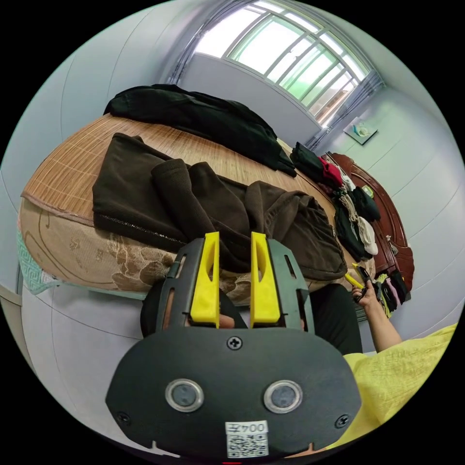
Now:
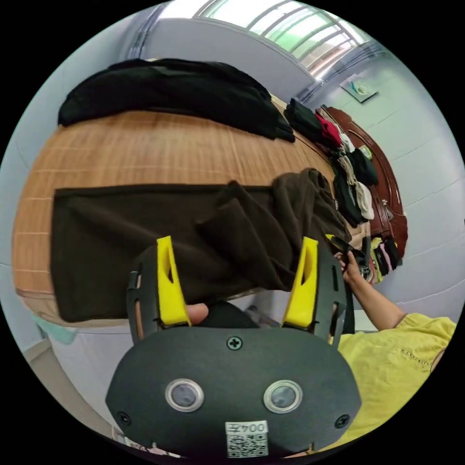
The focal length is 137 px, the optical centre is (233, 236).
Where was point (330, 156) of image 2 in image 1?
[332, 196]
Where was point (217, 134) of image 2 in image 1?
[226, 156]
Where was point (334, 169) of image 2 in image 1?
[336, 207]
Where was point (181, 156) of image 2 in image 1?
[193, 161]
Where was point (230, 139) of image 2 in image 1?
[236, 162]
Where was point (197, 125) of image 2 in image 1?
[211, 146]
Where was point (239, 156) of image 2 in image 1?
[241, 173]
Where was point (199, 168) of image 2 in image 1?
hidden
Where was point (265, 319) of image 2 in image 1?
hidden
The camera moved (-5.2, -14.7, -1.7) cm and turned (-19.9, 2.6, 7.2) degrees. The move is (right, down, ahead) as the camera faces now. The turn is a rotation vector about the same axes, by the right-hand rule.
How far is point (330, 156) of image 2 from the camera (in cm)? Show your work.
Match in image 1: (332, 196)
Lens distortion: too large to triangulate
Depth by eye ≈ 112.5 cm
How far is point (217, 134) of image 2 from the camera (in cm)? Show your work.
Match in image 1: (226, 156)
Lens distortion: too large to triangulate
Depth by eye ≈ 40.3 cm
